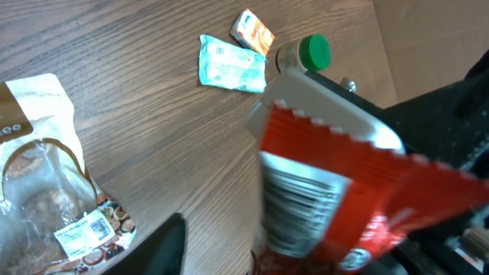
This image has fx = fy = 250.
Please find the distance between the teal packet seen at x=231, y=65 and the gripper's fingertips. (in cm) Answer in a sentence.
Measured from the fingertips, the teal packet seen at x=231, y=65 is 35.1 cm away.
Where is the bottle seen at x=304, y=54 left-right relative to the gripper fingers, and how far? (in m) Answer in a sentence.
To be in line with the bottle seen at x=304, y=54, the fingertips should slide 0.107 m to the right.
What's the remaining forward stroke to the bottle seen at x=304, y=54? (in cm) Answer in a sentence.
The approach depth from the fingertips to the bottle seen at x=304, y=54 is about 39.8 cm.
